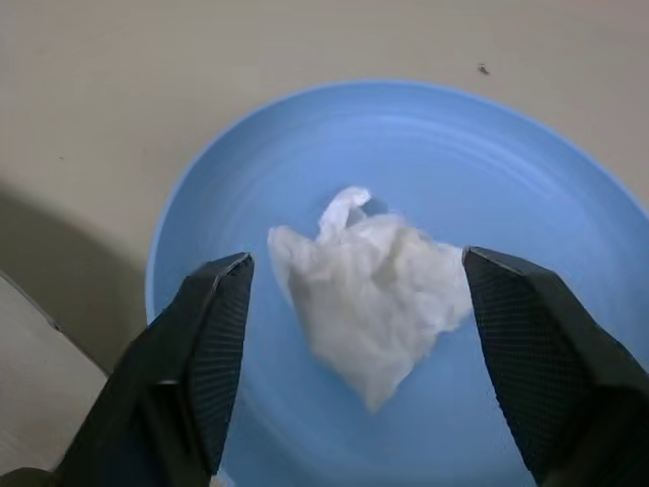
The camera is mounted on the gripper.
the surface at (372,464) z-depth (millimetres): 121
distance camera to the surface at (357,376) (millimetres): 131
shallower of the surface at (469,110) and the surface at (40,394): surface at (40,394)
the surface at (405,295) camera distance (millimetres): 143
the surface at (312,205) depth (from camera) (millimetres): 178
the surface at (558,180) z-depth (millimetres): 196
